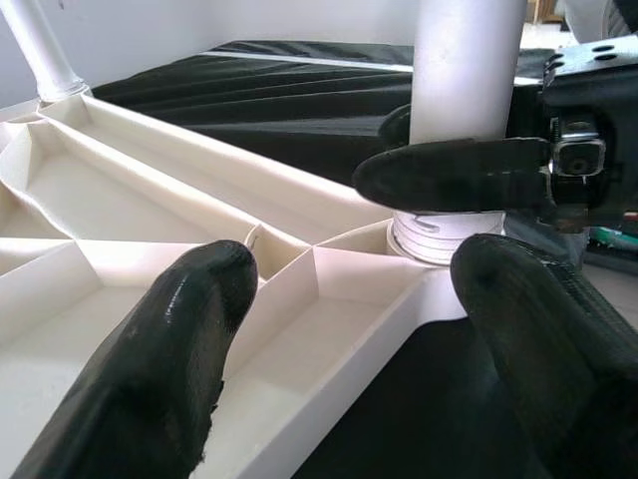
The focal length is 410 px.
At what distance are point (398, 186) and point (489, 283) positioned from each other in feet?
0.328

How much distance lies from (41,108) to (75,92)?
0.042 metres

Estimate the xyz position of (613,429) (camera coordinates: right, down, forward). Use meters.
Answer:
(0.041, 0.027, 0.058)

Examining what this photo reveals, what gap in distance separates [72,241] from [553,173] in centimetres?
24.8

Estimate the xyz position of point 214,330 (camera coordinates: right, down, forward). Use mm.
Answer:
(-20, 17, 76)

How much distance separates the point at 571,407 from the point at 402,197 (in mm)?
127

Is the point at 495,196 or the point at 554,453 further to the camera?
the point at 495,196

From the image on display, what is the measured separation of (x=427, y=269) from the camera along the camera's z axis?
0.198 metres

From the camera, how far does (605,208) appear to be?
0.145 meters

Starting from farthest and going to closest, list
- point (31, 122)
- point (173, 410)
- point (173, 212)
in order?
point (31, 122) → point (173, 212) → point (173, 410)

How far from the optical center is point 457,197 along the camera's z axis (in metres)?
0.169

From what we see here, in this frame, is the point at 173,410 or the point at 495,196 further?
the point at 495,196

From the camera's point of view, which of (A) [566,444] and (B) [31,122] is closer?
(A) [566,444]

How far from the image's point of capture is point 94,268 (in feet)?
0.789

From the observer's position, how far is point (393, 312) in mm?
181

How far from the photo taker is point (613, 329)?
0.199ft

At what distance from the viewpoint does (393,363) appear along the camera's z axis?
196 millimetres

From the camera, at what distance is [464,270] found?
97mm

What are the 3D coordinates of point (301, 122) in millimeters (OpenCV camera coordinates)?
(-26, -134, 467)

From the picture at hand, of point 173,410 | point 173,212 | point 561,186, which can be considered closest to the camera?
point 173,410

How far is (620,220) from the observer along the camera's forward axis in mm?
145

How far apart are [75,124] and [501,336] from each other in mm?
520
